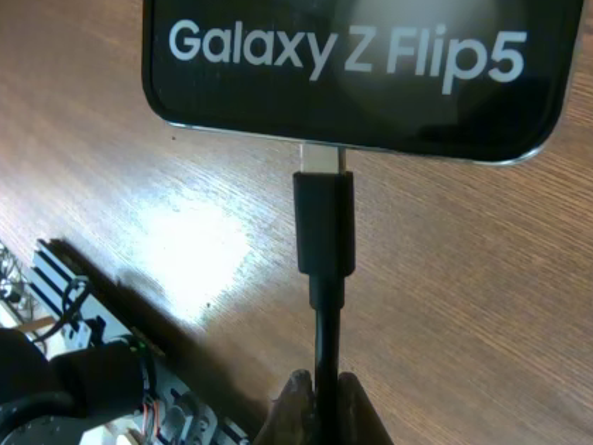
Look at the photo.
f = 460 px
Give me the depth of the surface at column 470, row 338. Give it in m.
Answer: 0.269 meters
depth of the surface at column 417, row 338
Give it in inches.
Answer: 11.4 inches
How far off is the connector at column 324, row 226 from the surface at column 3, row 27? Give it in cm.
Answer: 66.8 centimeters
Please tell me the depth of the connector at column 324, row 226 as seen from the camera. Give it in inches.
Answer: 3.3 inches
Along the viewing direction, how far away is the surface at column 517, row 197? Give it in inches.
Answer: 10.0 inches
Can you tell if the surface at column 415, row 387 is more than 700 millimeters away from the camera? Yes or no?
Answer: no
